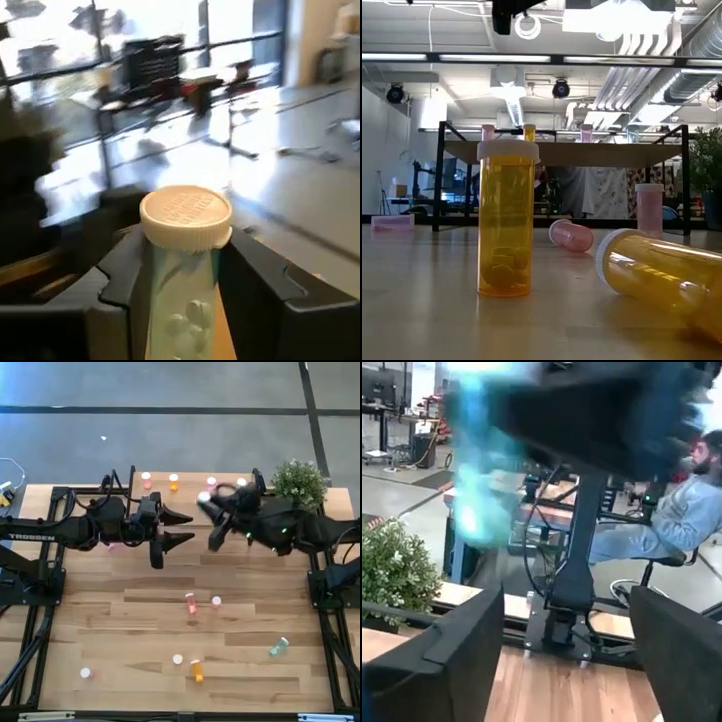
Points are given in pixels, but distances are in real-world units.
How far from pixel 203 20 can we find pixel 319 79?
2119mm

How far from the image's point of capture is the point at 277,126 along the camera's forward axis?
12.502ft

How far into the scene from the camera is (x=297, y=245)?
6.728ft

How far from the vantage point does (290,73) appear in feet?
16.278

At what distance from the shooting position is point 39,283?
167 millimetres

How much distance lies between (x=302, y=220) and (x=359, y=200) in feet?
1.637

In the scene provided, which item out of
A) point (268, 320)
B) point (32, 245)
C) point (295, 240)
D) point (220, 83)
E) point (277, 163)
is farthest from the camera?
point (277, 163)

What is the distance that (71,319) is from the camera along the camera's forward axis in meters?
0.034

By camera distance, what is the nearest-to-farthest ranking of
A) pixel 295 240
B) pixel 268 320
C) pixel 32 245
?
pixel 268 320 → pixel 32 245 → pixel 295 240

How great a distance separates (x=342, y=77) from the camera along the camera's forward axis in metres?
5.072

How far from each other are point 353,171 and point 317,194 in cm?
51.0

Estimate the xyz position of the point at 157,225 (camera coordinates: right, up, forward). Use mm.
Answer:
(-6, -12, 88)

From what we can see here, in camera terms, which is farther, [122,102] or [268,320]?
[122,102]

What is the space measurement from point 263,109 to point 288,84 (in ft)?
3.415

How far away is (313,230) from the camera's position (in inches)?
85.51

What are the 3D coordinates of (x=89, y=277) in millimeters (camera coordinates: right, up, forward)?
(-19, -20, 68)

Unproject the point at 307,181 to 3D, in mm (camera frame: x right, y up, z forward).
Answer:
(1005, -8, 2726)

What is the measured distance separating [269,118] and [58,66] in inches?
97.23

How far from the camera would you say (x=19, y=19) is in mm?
3078

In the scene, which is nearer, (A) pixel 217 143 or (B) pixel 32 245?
(B) pixel 32 245

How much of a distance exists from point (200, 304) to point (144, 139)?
374.4cm

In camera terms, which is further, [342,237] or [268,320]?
[342,237]

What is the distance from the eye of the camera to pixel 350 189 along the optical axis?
2575 mm
